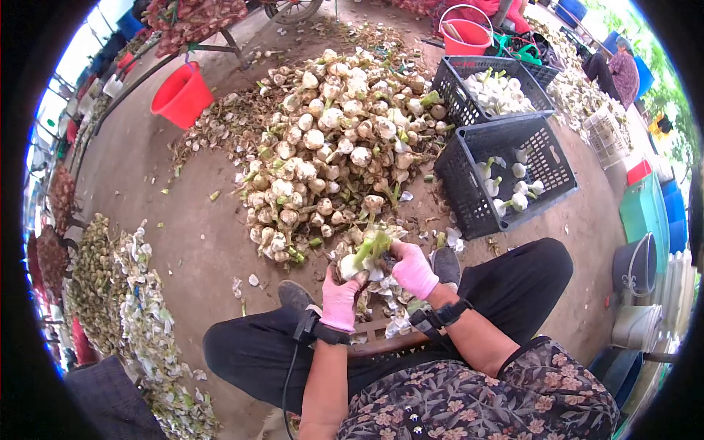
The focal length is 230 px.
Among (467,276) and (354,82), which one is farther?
(354,82)

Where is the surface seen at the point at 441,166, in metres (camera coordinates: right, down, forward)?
(0.258, -0.170, 0.719)

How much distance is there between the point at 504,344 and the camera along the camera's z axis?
0.883 feet

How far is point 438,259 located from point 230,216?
2.434 ft

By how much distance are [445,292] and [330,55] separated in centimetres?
76.8

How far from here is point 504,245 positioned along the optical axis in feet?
2.271

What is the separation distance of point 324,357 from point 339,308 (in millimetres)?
88

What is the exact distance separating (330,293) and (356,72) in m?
0.707

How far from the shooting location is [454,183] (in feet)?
2.232

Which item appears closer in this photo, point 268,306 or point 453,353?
point 453,353

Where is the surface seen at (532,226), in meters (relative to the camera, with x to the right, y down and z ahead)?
(0.667, 0.037, 0.712)

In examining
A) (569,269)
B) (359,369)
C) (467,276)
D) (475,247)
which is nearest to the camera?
(569,269)

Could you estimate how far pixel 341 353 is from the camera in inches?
12.80

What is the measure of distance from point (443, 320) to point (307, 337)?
0.758ft

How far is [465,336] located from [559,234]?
0.806m

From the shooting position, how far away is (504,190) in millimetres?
725

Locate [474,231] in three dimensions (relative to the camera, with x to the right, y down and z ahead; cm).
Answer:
(33.3, 4.5, 62.5)

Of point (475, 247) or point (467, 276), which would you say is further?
point (475, 247)

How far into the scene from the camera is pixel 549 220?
2.332 feet

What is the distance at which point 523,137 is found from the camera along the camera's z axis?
2.201 feet

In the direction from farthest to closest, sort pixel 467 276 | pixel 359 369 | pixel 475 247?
pixel 475 247, pixel 467 276, pixel 359 369

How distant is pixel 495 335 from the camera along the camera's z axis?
287 millimetres

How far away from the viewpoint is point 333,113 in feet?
1.983
